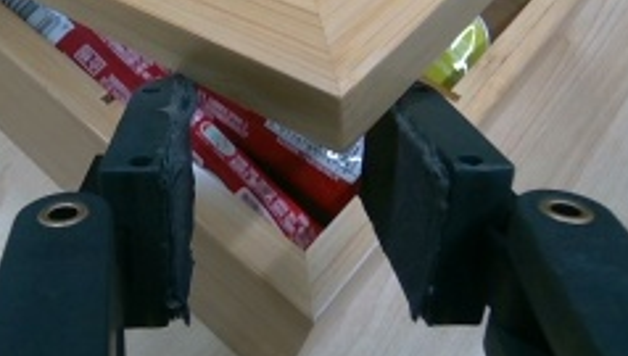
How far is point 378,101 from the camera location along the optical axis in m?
0.093

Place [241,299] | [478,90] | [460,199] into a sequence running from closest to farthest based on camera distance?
[460,199] < [241,299] < [478,90]

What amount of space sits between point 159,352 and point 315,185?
0.252ft

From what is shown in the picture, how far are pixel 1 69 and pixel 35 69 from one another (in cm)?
2.5

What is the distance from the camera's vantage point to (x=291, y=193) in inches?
7.18

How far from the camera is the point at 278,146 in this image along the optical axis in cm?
17.8

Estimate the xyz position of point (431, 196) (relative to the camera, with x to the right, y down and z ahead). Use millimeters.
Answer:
(16, 2, 83)

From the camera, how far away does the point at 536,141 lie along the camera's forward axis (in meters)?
0.265

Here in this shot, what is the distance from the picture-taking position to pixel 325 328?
20.6cm

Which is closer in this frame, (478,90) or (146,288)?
(146,288)

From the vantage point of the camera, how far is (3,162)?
0.216 metres

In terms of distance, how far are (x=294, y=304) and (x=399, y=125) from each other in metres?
0.057

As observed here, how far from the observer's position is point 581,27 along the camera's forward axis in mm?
311

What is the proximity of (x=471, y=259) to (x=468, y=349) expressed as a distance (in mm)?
139

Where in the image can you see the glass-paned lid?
(341, 17)

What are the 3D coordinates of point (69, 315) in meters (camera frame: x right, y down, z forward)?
(-0.025, 0.014, 0.056)

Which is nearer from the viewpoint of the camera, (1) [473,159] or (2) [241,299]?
(1) [473,159]

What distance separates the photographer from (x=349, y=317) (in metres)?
0.209
